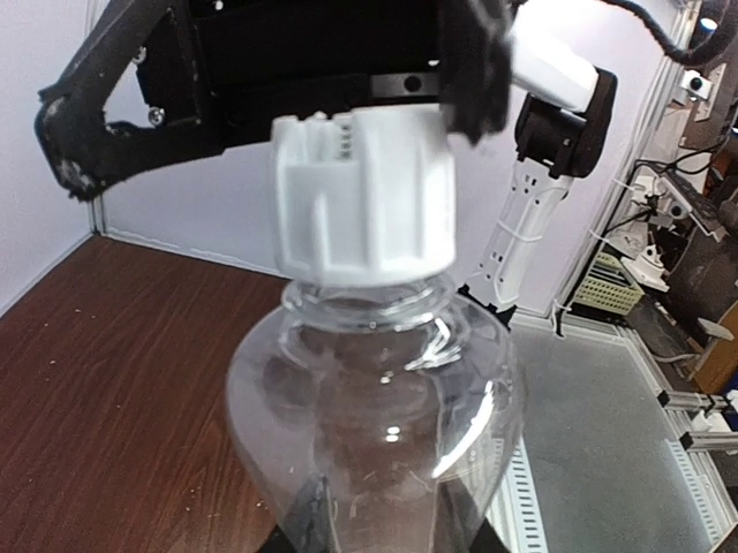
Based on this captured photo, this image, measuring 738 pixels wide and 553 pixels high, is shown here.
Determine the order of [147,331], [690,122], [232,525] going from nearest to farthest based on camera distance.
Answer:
[232,525] → [147,331] → [690,122]

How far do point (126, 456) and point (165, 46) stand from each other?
0.424 metres

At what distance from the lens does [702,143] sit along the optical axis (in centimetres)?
49.7

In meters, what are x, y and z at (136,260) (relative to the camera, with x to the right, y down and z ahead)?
(-0.452, -0.051, 0.627)

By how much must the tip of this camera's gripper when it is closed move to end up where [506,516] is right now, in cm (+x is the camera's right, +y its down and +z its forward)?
(15.2, 22.0, 29.9)

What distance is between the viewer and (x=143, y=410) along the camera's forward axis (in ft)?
1.304

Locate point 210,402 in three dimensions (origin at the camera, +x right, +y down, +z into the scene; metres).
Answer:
(-0.209, 0.142, 0.438)

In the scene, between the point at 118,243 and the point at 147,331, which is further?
the point at 118,243

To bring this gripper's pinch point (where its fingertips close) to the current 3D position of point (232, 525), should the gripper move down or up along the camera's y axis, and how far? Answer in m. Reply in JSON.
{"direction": "down", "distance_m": 0.185}

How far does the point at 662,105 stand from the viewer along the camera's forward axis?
20.52 inches

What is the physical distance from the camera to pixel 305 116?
0.115 m

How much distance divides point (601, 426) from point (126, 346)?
2.450 feet

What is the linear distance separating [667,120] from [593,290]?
0.462 m

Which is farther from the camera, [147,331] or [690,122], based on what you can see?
[690,122]

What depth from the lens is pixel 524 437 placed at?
505mm

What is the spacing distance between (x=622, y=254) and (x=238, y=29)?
1355mm

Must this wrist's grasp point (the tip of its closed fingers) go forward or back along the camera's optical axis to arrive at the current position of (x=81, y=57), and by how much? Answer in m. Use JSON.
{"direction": "back", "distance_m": 0.043}

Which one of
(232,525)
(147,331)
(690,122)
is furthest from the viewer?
(690,122)

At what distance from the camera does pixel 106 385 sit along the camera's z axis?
40.5 cm

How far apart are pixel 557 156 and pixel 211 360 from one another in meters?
0.503

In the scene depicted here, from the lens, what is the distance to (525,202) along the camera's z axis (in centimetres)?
42.0

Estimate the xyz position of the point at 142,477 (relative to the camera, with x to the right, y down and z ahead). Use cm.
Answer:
(-25.3, 20.3, 33.0)

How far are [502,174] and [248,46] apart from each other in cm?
62.1

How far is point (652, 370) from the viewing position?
2.363 ft

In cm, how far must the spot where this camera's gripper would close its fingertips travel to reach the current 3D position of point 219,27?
14.5

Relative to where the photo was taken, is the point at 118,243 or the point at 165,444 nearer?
the point at 165,444

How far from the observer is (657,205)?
2.114 ft
